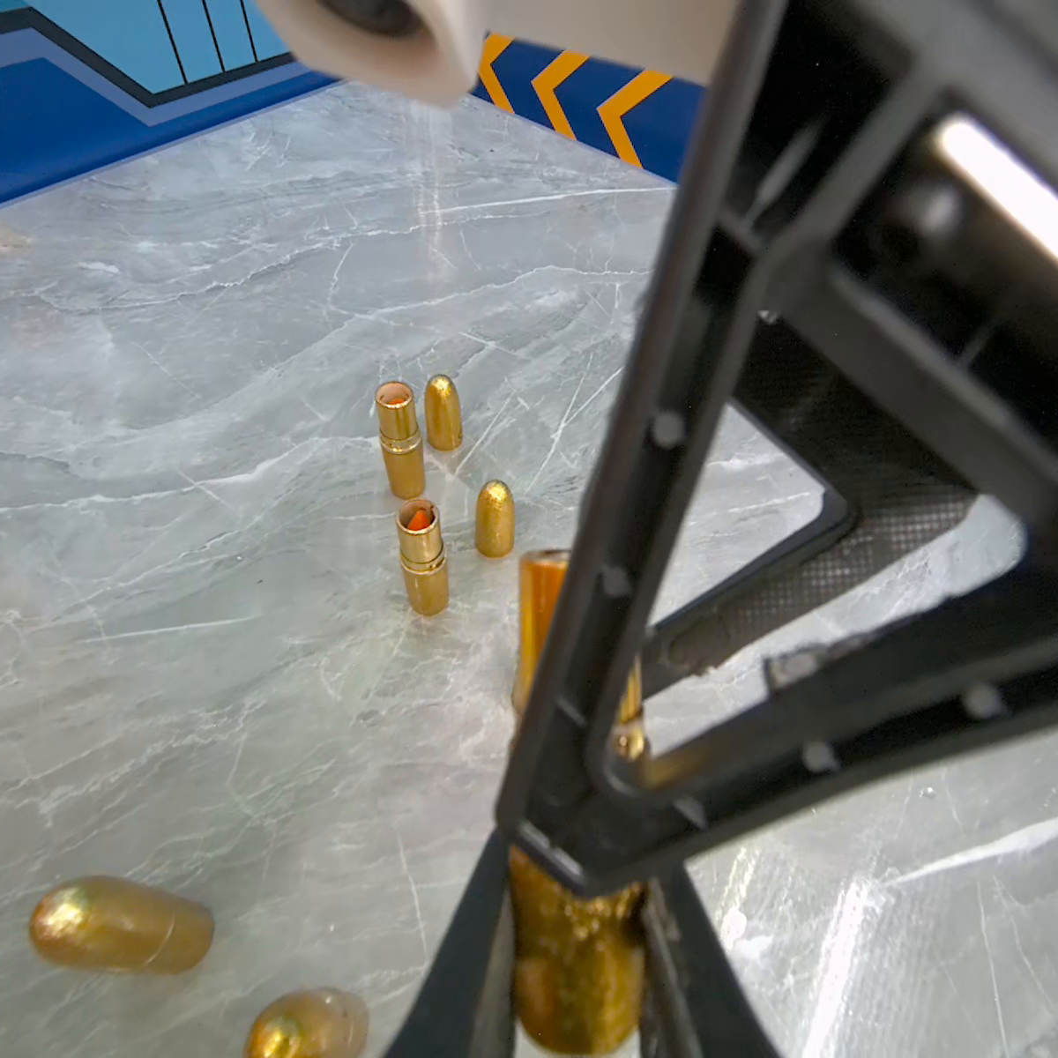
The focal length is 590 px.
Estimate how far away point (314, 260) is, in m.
0.41
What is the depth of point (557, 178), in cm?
51.7
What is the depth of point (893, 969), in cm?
21.5
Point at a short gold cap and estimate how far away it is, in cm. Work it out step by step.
Location: (443, 420)
Edges: (438, 374), (446, 451)
Size in the image = sqrt((446 - 438)^2 + (451 - 374)^2) = 77 px
Physical size: about 3.9 cm
Distance = focal length * physical size / size in the image = 590 * 3.9 / 77 = 29.9 cm
